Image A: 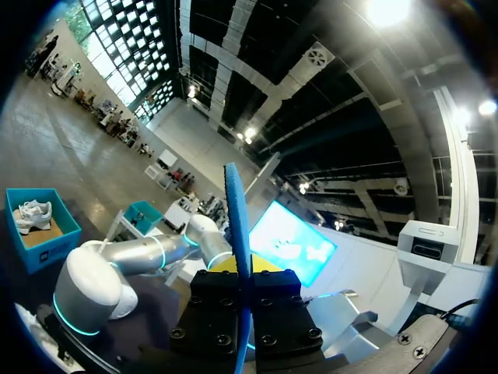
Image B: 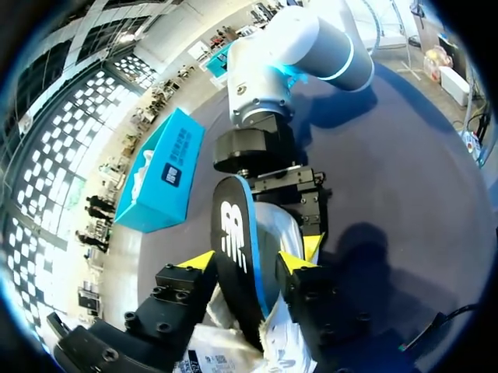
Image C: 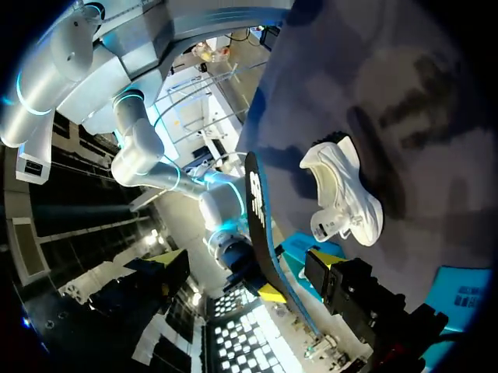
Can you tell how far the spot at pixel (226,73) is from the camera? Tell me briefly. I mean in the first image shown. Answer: Close to 5.11 m.
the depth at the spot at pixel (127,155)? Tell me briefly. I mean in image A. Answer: Roughly 5.82 m.
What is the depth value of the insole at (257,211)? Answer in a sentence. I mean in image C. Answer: It's 0.17 m away.
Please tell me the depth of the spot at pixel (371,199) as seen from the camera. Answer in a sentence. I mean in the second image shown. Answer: It's roughly 0.18 m from the lens.
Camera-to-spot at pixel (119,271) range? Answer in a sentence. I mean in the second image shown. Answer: I'd say 3.01 m.
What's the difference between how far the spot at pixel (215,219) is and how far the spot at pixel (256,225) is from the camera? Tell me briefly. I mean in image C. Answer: by 0.24 m
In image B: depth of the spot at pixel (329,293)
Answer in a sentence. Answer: I'd say 0.06 m.
